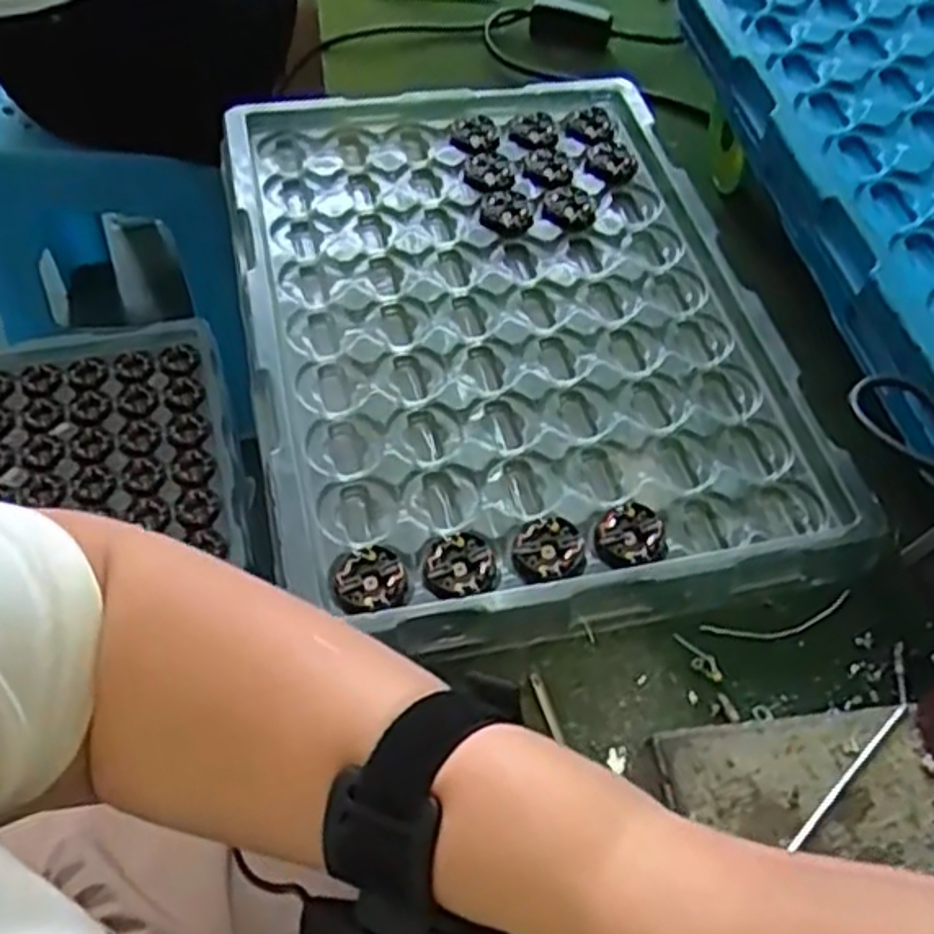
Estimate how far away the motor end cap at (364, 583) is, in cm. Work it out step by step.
Edges: (329, 580), (408, 580)
Actual size: about 3.4 cm
Size in pixels = 408 - 329 = 79 px
Focal length: about 910 px
Depth = focal length * actual size / size in pixels = 910 * 3.4 / 79 = 39.2 cm
